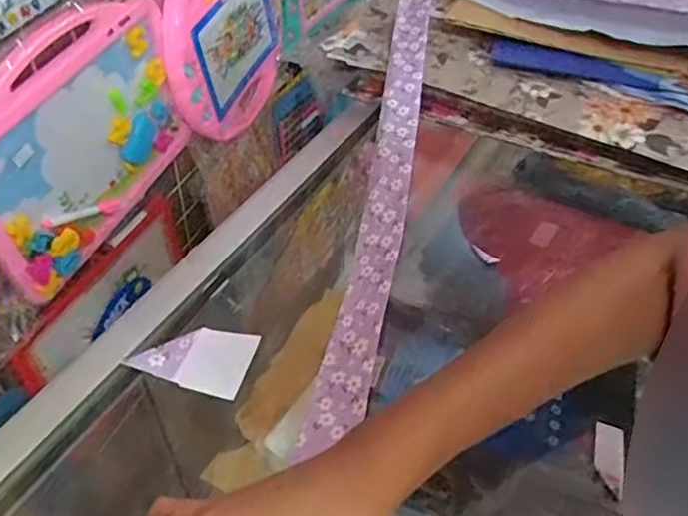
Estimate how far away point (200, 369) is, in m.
0.370
